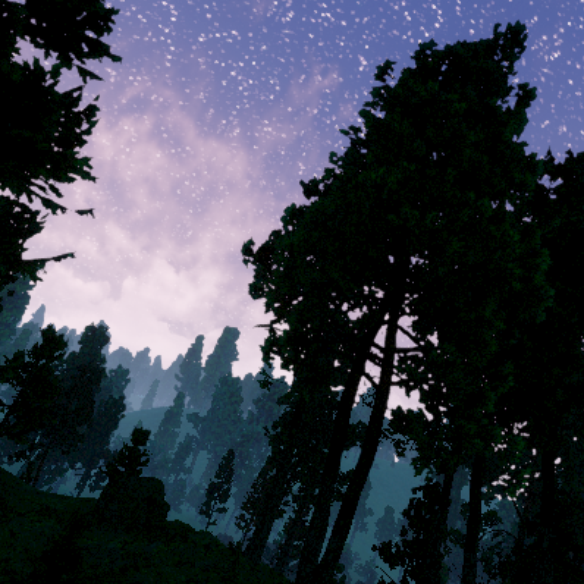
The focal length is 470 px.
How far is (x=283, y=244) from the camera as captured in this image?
575 inches

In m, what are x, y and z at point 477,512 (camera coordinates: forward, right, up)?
(21.75, 8.73, -10.37)

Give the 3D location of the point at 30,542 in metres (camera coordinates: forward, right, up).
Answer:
(26.84, -14.81, -14.16)

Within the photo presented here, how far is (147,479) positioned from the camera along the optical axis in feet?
113

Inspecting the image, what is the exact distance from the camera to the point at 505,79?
22806 millimetres

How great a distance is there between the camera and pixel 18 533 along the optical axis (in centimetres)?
2684

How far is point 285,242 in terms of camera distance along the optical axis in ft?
46.8

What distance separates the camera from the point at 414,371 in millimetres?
12889

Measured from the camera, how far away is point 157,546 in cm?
2679

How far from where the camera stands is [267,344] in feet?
72.3

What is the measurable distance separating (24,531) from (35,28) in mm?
27572

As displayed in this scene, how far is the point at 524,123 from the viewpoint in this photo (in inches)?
883

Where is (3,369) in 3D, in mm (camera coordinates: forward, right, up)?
(9519, -5754, -1539)
